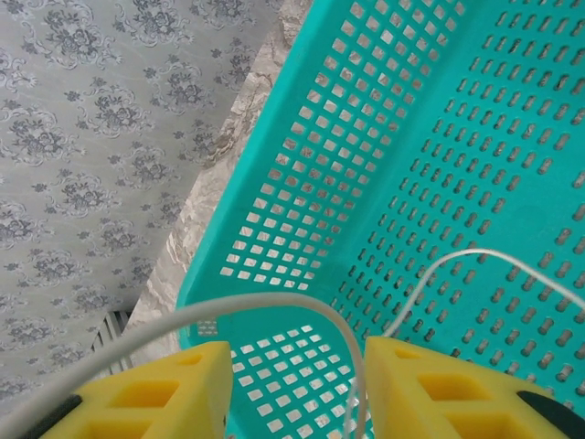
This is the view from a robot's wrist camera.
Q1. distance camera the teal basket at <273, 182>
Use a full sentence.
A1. From the look of it, the teal basket at <273, 182> is 22.7 centimetres from the camera.

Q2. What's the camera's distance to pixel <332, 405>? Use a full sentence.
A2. Relative to the camera, pixel <332, 405> sits at a depth of 21.6 centimetres.

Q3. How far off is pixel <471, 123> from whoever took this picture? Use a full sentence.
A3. From the look of it, pixel <471, 123> is 23.1 centimetres from the camera.

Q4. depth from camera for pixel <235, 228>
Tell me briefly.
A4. The range from the camera to pixel <235, 228> is 22.9 centimetres.

